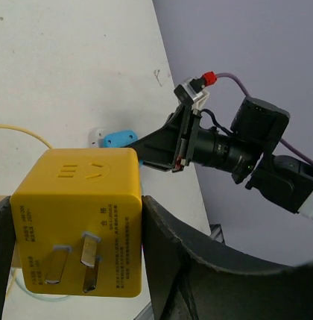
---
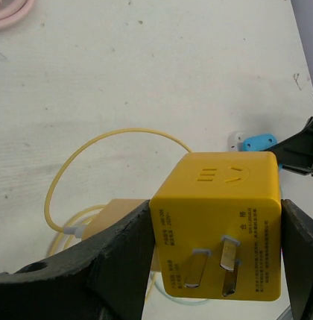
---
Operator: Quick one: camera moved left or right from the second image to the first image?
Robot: right
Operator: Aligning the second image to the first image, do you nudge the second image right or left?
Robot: left
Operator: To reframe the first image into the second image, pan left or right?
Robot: left
